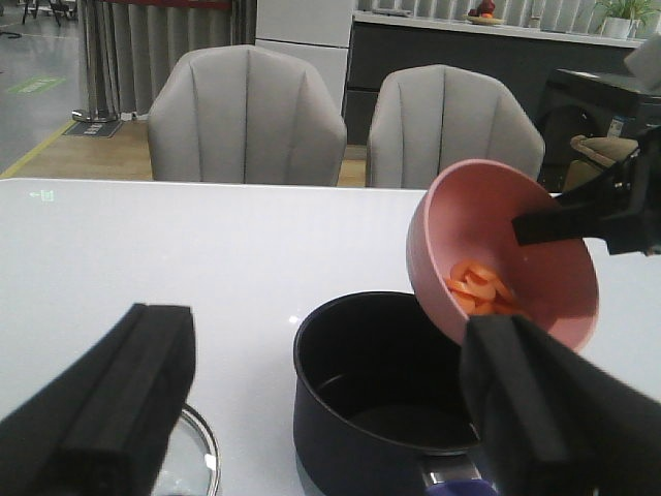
**I'd like to know which is nearer the camera: the spot at (289, 425) or the spot at (410, 242).**
the spot at (410, 242)

**What's the depth to the spot at (278, 194)?**
0.858 m

**Next: the spot at (218, 96) or the spot at (538, 300), which is closer to the camera?**
the spot at (538, 300)

**I want the one farther from the camera, the spot at (453, 130) or the spot at (370, 198).**
the spot at (453, 130)

**Report the point-to-point distance between the spot at (218, 96) and the spot at (289, 425).**
1.016 m

